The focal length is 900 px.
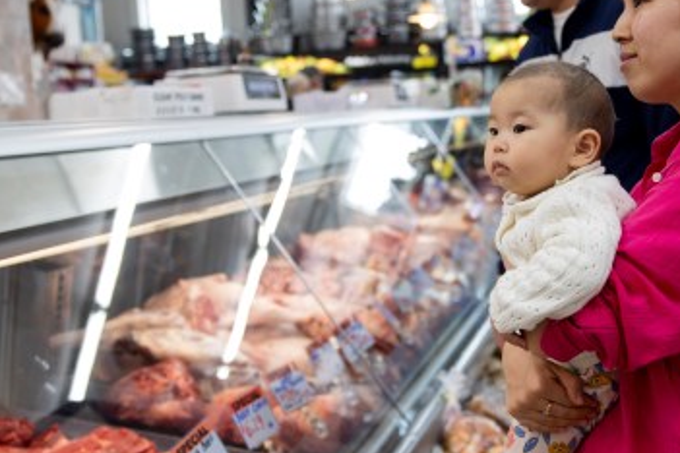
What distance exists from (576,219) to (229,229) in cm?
214

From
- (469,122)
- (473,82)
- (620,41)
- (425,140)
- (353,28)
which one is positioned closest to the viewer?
(620,41)

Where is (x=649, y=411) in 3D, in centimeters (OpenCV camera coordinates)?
(44, 26, 123)

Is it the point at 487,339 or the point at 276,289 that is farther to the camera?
the point at 487,339

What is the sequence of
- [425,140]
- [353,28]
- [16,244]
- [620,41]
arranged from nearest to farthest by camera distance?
[620,41]
[16,244]
[425,140]
[353,28]

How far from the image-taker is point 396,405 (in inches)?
112

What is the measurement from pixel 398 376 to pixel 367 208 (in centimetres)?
124

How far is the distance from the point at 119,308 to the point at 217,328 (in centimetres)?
30

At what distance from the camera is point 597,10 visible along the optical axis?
7.22 ft

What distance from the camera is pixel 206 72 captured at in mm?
4038

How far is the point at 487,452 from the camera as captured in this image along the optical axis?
3.01 metres

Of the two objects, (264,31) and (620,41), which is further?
(264,31)

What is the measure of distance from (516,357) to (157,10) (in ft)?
56.5

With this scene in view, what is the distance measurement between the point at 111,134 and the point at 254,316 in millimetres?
885

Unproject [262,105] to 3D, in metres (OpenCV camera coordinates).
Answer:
(-0.33, -0.52, 3.92)

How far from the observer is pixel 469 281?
4.29 meters

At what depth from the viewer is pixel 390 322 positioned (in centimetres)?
323

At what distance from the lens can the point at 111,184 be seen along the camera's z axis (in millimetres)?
2540

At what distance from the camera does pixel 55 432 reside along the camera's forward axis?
2160 millimetres

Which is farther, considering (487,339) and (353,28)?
(353,28)

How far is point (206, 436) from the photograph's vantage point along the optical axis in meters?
2.00

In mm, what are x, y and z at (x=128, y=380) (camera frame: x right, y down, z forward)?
(-549, 402, 2395)

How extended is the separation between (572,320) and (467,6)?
36.9ft
